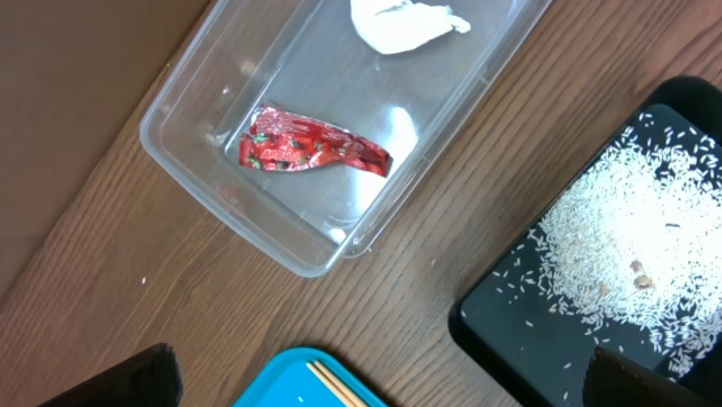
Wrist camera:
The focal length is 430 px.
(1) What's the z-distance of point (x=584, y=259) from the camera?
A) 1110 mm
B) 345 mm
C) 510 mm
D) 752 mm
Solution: B
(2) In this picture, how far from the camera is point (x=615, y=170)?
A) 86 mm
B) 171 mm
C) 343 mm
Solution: C
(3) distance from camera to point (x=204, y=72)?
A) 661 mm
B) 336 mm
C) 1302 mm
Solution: B
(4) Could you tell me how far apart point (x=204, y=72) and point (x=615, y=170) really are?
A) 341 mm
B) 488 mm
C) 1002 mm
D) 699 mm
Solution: A
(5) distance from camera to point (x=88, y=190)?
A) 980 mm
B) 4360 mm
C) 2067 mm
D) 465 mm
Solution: D
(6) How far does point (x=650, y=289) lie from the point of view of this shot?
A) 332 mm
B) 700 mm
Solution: A
